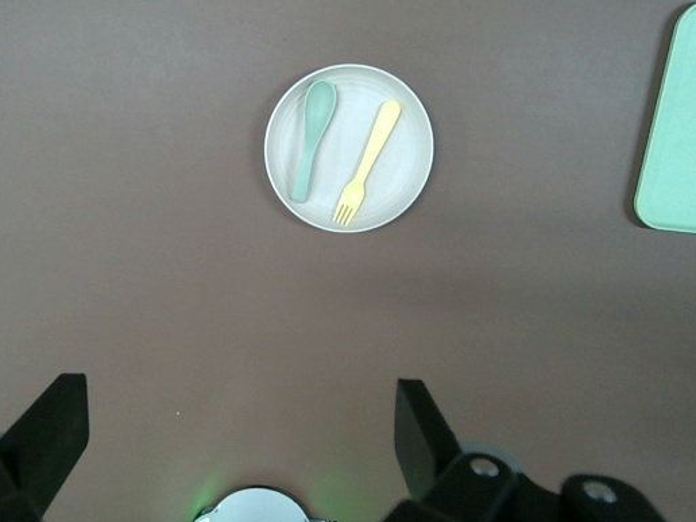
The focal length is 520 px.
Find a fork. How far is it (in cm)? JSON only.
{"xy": [350, 201], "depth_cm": 64.4}
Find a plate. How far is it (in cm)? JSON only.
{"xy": [401, 170], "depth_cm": 64.1}
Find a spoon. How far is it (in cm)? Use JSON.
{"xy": [320, 100], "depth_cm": 62.2}
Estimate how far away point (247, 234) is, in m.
0.667
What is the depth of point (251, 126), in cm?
64.6
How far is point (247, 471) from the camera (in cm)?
72.1
